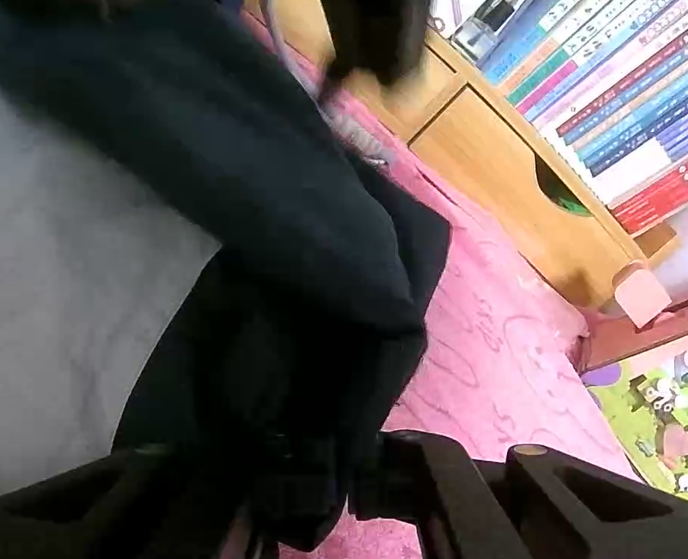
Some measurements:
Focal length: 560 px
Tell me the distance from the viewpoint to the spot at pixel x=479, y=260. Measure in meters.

0.402

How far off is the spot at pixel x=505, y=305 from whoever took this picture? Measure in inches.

14.9

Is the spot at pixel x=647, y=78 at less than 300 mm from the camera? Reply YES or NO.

NO

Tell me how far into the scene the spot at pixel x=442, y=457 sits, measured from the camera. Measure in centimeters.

9.4

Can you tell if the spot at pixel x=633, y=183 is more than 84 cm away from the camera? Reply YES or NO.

NO

